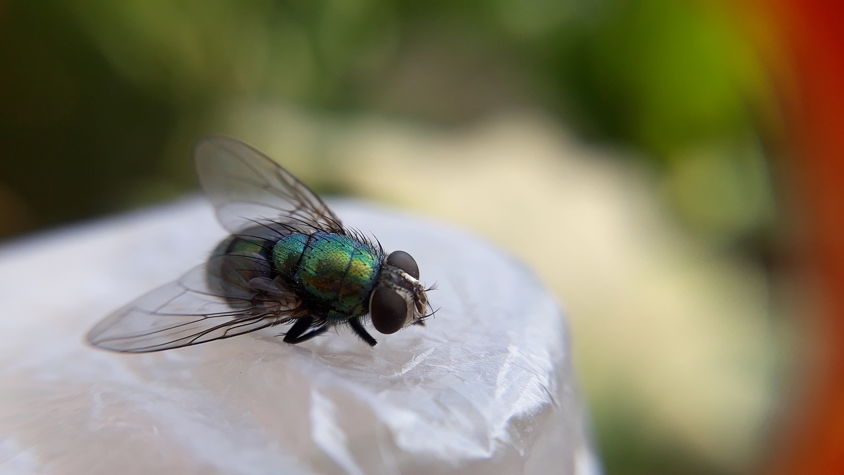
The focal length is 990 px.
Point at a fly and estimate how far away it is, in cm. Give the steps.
Position in the image: (270, 266)
Edges: (88, 334), (409, 256)
Size in pixels = √((409 − 88)² + (334 − 256)²) = 330 px
True size ≈ 1.1 cm
Distance = focal length × true size / size in pixels = 990 × 1.1 / 330 = 3.3 cm
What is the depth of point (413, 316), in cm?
3.2
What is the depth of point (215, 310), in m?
0.033
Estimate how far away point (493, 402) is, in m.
0.028
